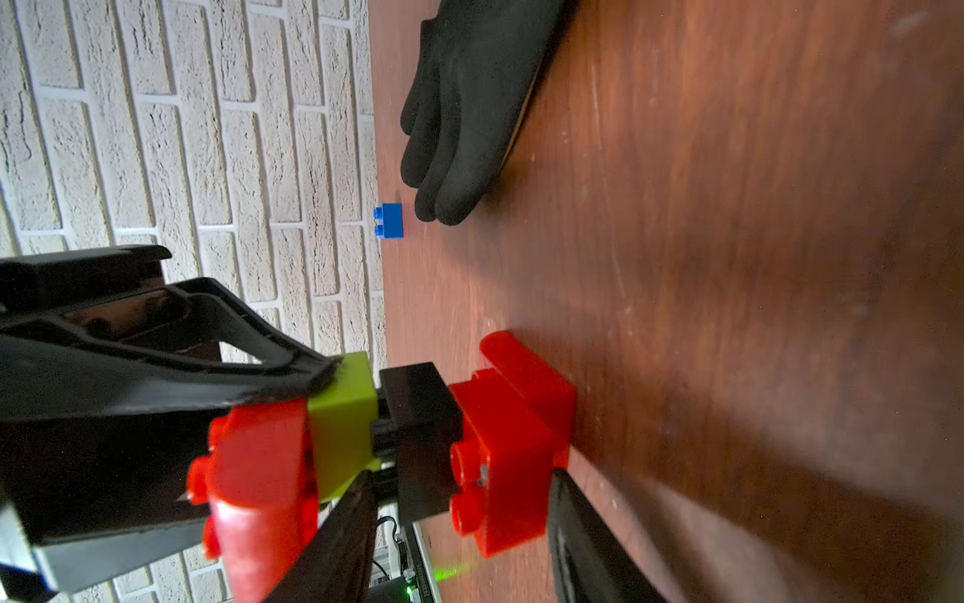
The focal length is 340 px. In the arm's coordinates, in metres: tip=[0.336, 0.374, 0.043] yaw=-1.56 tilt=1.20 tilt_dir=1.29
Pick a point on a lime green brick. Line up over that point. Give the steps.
Lime green brick: pixel (343, 409)
Spot straight below the gripper: (467, 488)
Error right in the image ≈ -0.029 m
Error up in the image ≈ 0.014 m
Image right, in the arm's axes = (cos(yaw), sin(yaw)) = (cos(-1.56), sin(-1.56)) = (0.011, -1.000)
Image up, in the arm's axes = (-sin(yaw), cos(yaw)) = (1.000, 0.011)
Move = error right · image right + error up · image up = -0.029 · (0.011, -1.000) + 0.014 · (1.000, 0.011) = (0.014, 0.029) m
Goal = tip + move = (0.336, 0.374) + (0.014, 0.029) = (0.350, 0.403) m
Length of the move = √(0.014² + 0.029²) = 0.032 m
Already lined up (within 0.02 m)? 0.032 ≥ 0.02, so no
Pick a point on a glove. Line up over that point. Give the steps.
Glove: pixel (483, 38)
Spot straight below the gripper: (467, 488)
Error right in the image ≈ -0.024 m, ignoring height (the point only appears right of the landing spot because of the viewpoint)
Error up in the image ≈ 0.118 m
Image right, in the arm's axes = (cos(yaw), sin(yaw)) = (cos(-1.56), sin(-1.56)) = (0.011, -1.000)
Image up, in the arm's axes = (-sin(yaw), cos(yaw)) = (1.000, 0.011)
Move = error right · image right + error up · image up = -0.024 · (0.011, -1.000) + 0.118 · (1.000, 0.011) = (0.118, 0.025) m
Goal = tip + move = (0.336, 0.374) + (0.118, 0.025) = (0.454, 0.399) m
Length of the move = √(0.118² + 0.025²) = 0.121 m
Already lined up (within 0.02 m)? 0.121 ≥ 0.02, so no
